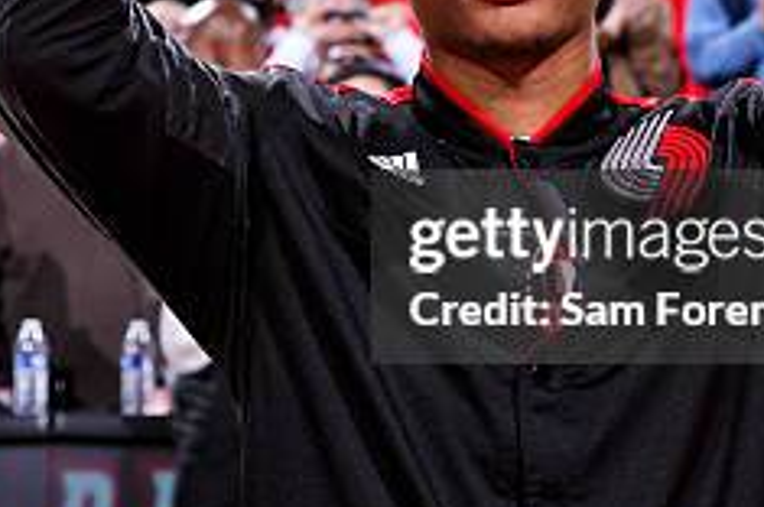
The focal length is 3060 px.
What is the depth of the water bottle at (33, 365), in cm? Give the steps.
Endpoints: (31, 317), (31, 422)
Actual span ≈ 20.2 cm
Apparent span = 422 − 317 = 105 px
Distance = focal length × actual span ÷ apparent span = 3060 × 20.2 ÷ 105 = 588.7 cm
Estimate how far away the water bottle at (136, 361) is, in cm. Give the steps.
Endpoints: (138, 317), (138, 417)
Actual span ≈ 19.6 cm
Apparent span = 417 − 317 = 100 px
Distance = focal length × actual span ÷ apparent span = 3060 × 19.6 ÷ 100 = 599.8 cm
